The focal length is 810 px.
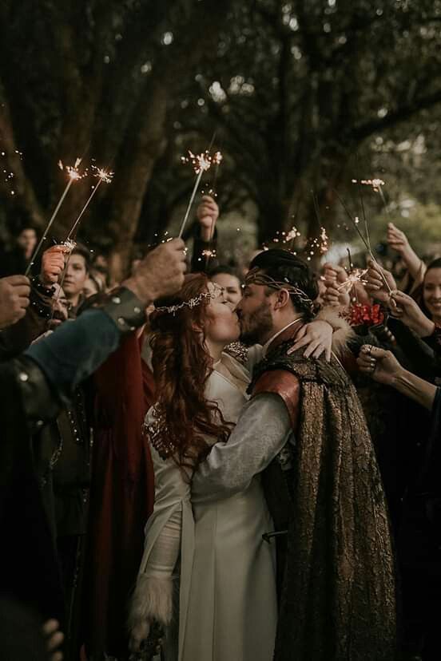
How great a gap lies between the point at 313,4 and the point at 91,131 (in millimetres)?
7422

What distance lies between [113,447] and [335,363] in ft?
3.75

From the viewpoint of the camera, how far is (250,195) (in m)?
21.3

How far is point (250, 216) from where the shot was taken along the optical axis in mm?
27906

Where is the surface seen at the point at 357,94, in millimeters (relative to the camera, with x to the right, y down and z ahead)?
(2745, -4729, 16156)

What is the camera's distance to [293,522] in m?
3.44

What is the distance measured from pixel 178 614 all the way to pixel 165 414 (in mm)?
907

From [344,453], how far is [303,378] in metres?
0.37

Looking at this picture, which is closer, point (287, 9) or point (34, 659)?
point (34, 659)

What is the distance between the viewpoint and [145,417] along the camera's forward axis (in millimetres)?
3891

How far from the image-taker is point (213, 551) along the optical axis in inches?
144

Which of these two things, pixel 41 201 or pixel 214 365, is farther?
pixel 41 201

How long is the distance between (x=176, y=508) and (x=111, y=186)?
26.4 feet

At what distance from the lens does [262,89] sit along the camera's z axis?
18562 millimetres

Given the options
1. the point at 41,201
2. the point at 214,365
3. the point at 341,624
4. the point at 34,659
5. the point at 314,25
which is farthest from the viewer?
the point at 314,25

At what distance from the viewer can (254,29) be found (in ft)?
55.2

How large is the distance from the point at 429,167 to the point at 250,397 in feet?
83.9

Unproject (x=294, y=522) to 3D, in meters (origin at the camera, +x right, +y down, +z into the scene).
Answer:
(0.31, 0.82, 3.43)

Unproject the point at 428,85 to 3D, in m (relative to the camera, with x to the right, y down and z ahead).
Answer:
(4.26, -5.03, 16.50)

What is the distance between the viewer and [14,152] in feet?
27.5

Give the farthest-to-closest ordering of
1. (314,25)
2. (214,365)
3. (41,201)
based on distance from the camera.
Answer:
(314,25) → (41,201) → (214,365)

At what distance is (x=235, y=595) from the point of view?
361 centimetres

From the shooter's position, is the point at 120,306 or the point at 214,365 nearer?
the point at 120,306
